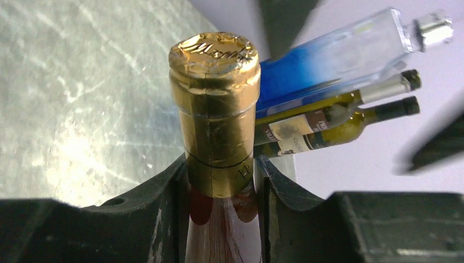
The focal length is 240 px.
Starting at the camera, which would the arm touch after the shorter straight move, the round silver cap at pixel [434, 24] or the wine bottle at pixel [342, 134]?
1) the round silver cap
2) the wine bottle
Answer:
1)
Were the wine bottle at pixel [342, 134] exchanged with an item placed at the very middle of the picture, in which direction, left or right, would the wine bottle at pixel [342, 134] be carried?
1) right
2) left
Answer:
2)
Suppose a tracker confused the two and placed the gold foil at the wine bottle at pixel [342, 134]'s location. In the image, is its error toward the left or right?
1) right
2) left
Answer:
1)
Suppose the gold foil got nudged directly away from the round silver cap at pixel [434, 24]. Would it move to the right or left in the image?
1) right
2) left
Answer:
2)
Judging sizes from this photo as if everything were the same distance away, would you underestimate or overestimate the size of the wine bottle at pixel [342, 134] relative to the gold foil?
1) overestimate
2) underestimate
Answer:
2)
